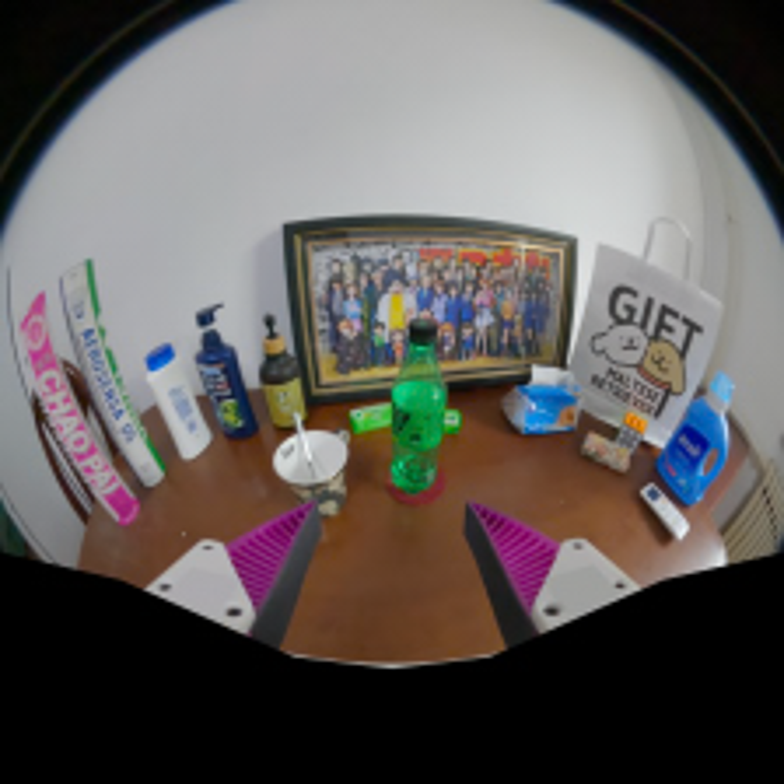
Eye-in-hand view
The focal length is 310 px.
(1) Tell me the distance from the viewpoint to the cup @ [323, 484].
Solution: The cup @ [323, 484] sits about 33.9 cm away.
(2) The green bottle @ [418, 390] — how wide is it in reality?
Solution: 5.4 cm wide.
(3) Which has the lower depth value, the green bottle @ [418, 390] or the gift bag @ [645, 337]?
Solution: I'd say the green bottle.
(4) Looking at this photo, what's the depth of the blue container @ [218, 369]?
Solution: It's about 43.1 cm away.
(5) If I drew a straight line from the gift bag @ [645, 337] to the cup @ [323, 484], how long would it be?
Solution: Roughly 60.7 cm.
